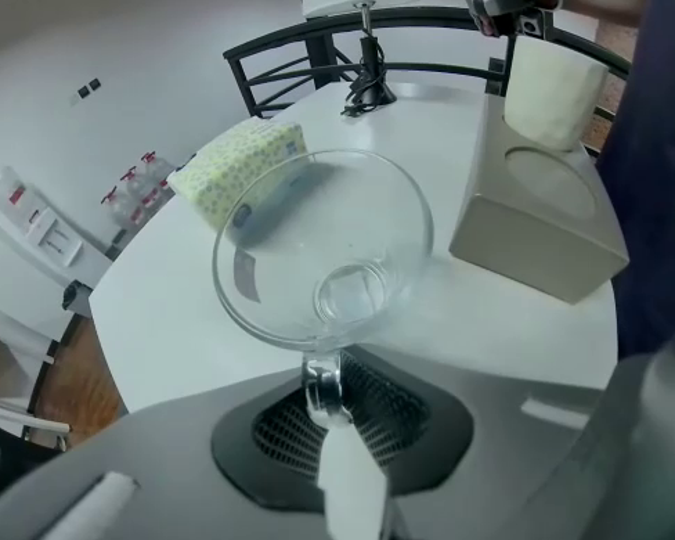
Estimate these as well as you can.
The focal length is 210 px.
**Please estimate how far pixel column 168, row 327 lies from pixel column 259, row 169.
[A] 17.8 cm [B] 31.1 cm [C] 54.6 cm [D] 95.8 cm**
A

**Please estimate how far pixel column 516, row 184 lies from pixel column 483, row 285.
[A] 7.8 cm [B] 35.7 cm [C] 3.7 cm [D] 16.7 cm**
A

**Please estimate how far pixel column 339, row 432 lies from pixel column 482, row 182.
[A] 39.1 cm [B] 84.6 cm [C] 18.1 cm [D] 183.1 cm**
C

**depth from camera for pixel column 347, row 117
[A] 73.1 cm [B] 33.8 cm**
B

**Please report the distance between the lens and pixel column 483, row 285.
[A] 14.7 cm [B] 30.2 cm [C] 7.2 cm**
A

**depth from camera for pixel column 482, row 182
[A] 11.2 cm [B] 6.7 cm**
A

